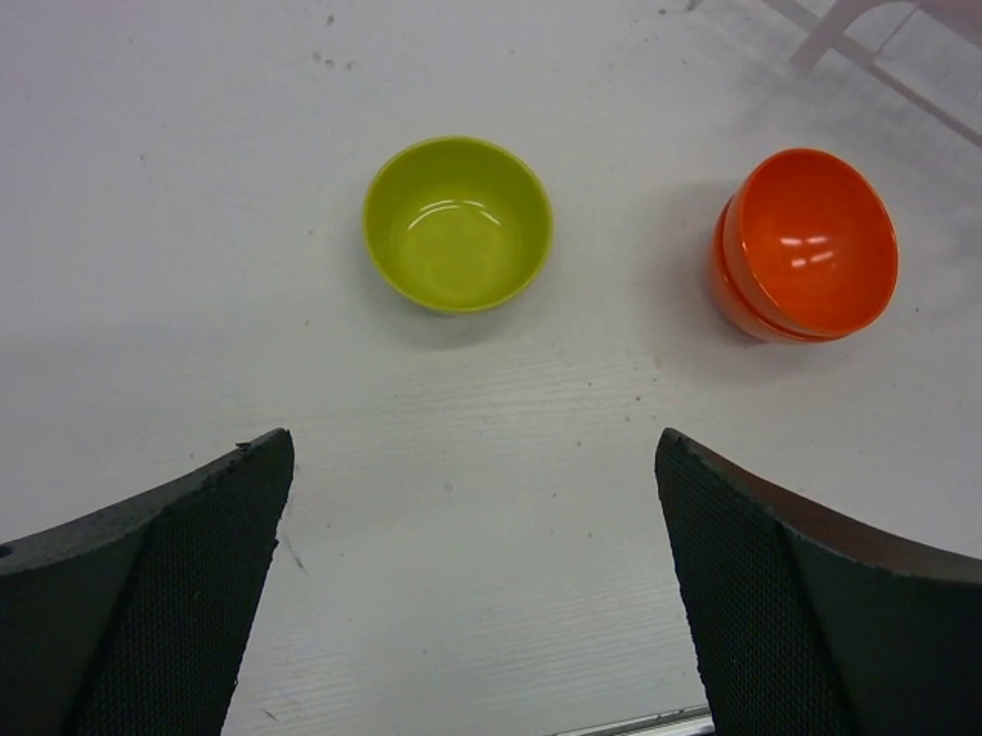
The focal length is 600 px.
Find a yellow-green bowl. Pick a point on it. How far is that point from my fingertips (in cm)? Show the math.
Where the fingertips would meet: pixel (467, 471), depth ~ 14.8 cm
Yellow-green bowl: pixel (458, 224), depth ~ 39.3 cm
Forward = object depth - fingertip depth = 39.3 - 14.8 = 24.5 cm
Right of the fingertips ~ -2.0 cm
Down from the fingertips ~ -12.2 cm
Distance = sqrt(forward**2 + right**2 + down**2) = sqrt(24.5**2 + (-2.0)**2 + (-12.2)**2) = 27.4 cm
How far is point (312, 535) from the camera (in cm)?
35.0
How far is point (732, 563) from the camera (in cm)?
10.1
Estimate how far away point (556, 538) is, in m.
0.364
